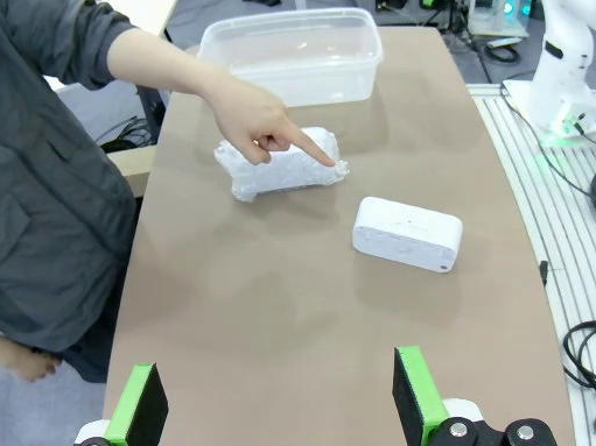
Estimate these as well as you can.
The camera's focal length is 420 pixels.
If I'm looking through this camera, how far away is the spot at pixel (363, 234)? Report lengths in cm. Roughly is fine.
=> 53 cm
If I'm looking through this camera, how far away is the spot at pixel (323, 202)? Report lengths in cm. Roughly is fine.
=> 63 cm
If I'm looking through this camera, how far away is the spot at pixel (21, 312)? Report lengths in cm. Roughly is fine.
=> 51 cm
If I'm looking through this camera, how far away is the spot at pixel (279, 76)? Report lengths in cm. Roughly is fine.
=> 69 cm
If I'm looking through this camera, how far away is the spot at pixel (257, 11)? Report lengths in cm. Roughly is fine.
=> 275 cm
If I'm looking through this camera, how far away is the spot at pixel (219, 16)? Report lengths in cm. Roughly is fine.
=> 277 cm
please estimate depth for the spot at pixel (267, 1)
Report lengths in cm. Roughly is fine.
=> 277 cm
What's the 3D distance the spot at pixel (267, 1) to the spot at pixel (279, 76)? Report lengths in cm. Roughly is fine.
=> 249 cm
